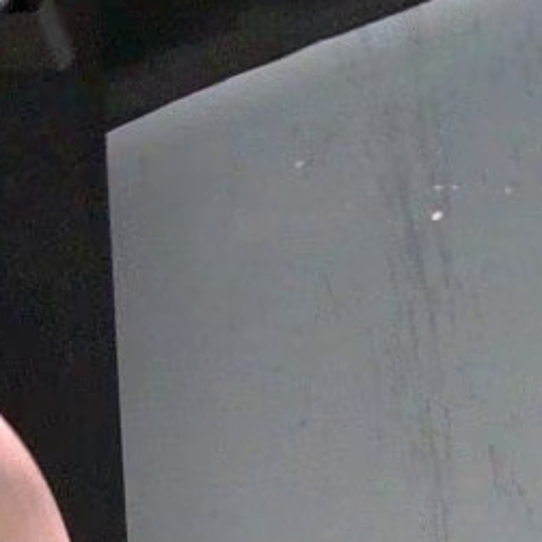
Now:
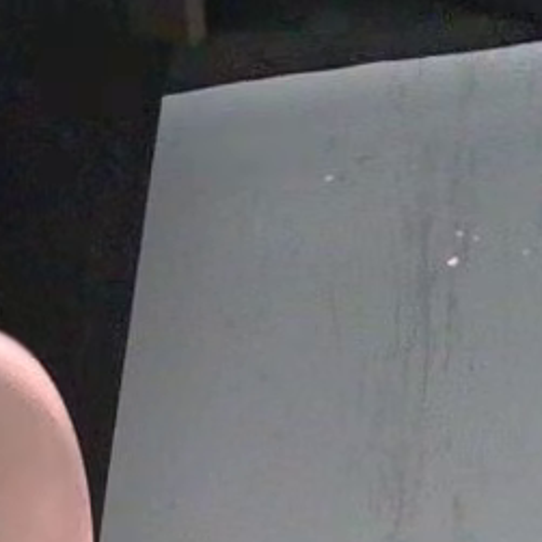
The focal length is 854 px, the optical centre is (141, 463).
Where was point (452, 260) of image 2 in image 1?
[436, 214]
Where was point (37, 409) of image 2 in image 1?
out of view
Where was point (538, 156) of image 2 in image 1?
[500, 93]
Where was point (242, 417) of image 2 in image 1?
[263, 413]
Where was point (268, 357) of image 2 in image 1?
[276, 349]
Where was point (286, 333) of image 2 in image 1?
[288, 322]
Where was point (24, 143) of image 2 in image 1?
out of view
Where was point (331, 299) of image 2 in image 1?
[325, 279]
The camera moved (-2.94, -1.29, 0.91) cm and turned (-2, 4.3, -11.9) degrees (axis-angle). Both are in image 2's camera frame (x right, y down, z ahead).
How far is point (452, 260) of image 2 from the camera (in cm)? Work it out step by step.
Match in image 1: (436, 214)
Lens distortion: small
Corrected for the turn = (436, 214) rotated by (2, -4.3, 11.9) degrees = (416, 247)
Shift in x = 416 - 452 = -36 px
Pixels from centre = 416 - 141 = 275 px
Depth = (focal length * move right - pixels from centre * move ahead) / shift = (854 * (-2.94) - 275 * 0.91) / (-36) = (-2510.76 - 250.25) / (-36) = -2761.01 / (-36) = 76.7 cm
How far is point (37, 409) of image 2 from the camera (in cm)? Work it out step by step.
Match in image 1: out of view, so can't triangulate
Depth by eye ≈ 19.5 cm
